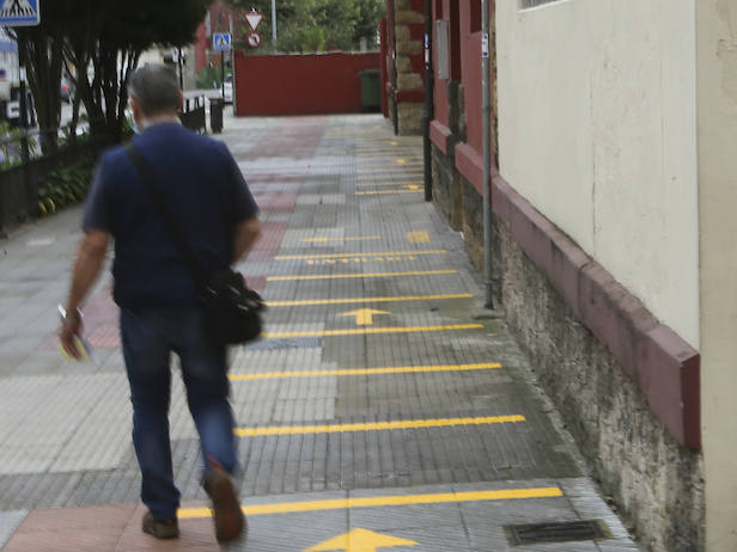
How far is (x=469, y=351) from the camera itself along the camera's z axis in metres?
9.08

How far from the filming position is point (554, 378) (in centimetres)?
752

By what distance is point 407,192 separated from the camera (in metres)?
19.4

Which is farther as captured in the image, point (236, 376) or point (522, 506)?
point (236, 376)

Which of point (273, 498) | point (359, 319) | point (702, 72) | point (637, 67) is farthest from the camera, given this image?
point (359, 319)

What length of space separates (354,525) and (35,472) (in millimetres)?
1772

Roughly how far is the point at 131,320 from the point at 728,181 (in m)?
2.28

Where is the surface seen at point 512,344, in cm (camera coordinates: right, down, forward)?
(88, 42, 921)

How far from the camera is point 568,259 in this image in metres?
6.63

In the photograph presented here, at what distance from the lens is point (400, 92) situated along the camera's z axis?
31.9 m

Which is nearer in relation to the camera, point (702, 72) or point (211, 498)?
point (702, 72)

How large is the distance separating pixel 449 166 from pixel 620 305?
9979mm

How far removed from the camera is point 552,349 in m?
7.55

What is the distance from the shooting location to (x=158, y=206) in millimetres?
5311

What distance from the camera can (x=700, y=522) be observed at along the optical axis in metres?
4.43

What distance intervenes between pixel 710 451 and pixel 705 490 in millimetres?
119

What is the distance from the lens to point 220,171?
17.7ft

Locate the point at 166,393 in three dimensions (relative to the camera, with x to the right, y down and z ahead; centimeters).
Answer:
(-73, 43, 560)

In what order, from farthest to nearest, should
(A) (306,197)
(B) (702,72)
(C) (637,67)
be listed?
1. (A) (306,197)
2. (C) (637,67)
3. (B) (702,72)

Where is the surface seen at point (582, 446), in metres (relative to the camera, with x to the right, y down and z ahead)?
(0.95, 0.76, 6.66)

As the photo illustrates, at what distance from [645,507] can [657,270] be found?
0.87 m

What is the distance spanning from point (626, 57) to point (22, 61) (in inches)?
628

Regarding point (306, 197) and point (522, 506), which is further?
point (306, 197)
